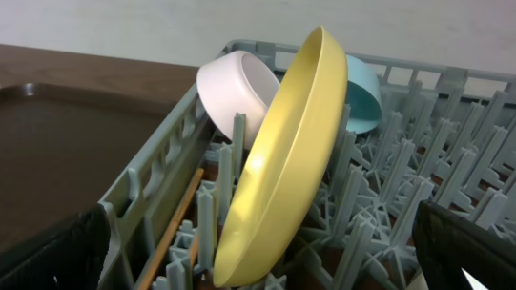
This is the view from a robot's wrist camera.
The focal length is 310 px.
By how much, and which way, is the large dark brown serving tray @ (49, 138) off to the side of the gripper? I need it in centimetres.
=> 26.3 left
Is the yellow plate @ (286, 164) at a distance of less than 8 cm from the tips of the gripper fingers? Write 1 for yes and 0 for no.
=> 1
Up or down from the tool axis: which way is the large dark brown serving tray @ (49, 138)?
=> down
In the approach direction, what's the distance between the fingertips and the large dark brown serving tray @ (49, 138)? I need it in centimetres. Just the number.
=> 26.9
